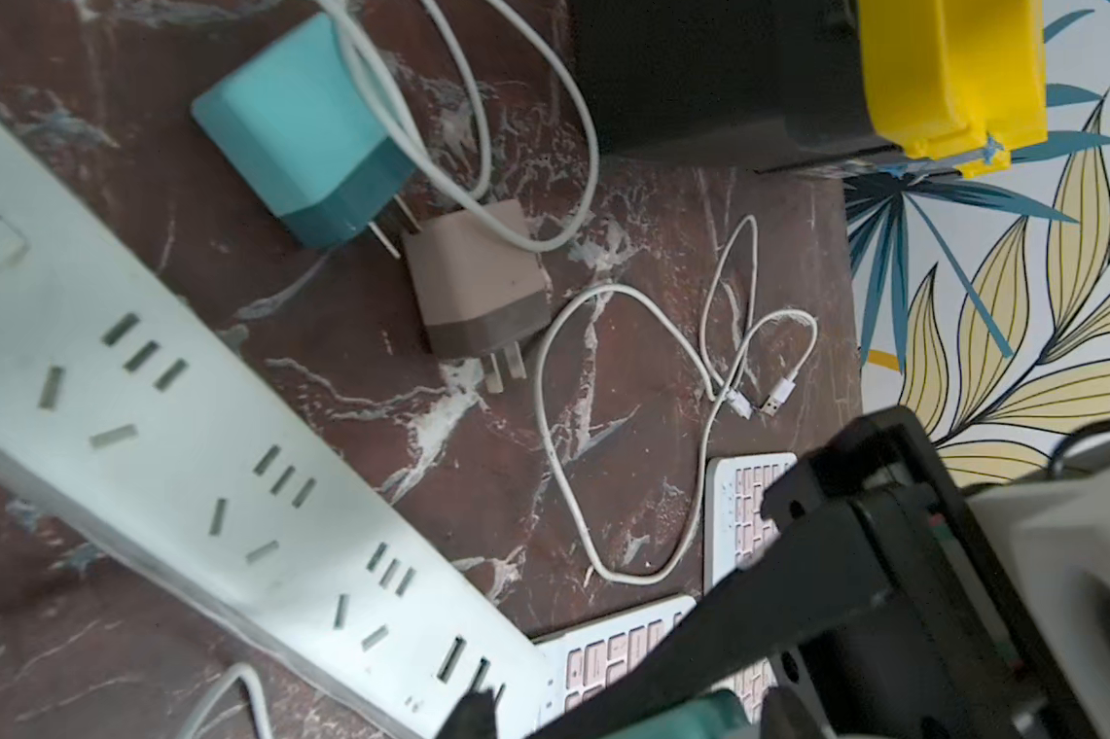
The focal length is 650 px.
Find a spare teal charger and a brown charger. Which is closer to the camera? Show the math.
Spare teal charger: at (300, 137), depth ≈ 16.6 cm
Brown charger: at (470, 290), depth ≈ 21.2 cm
Comparison: 16.6 < 21.2
Answer: spare teal charger
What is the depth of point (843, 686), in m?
0.16
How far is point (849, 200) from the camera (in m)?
0.74
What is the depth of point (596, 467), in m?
0.31
